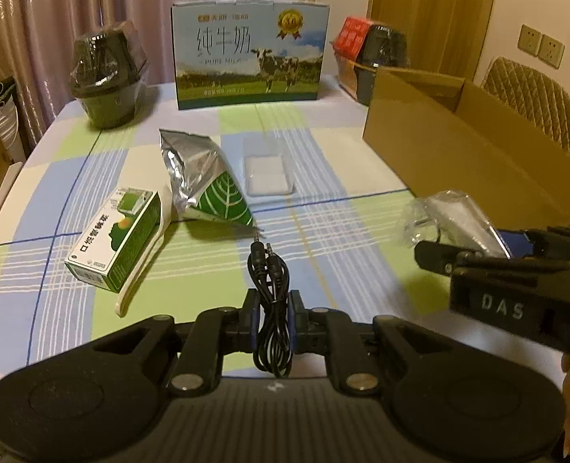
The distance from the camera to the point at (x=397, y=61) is 478 mm.
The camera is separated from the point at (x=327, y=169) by 399 mm.
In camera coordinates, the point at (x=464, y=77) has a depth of 805 mm.
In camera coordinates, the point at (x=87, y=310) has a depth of 226 mm.
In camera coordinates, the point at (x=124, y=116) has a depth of 441 mm.
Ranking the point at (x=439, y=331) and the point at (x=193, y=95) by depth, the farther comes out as the point at (x=193, y=95).
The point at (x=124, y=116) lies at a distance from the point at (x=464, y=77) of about 1035 mm.
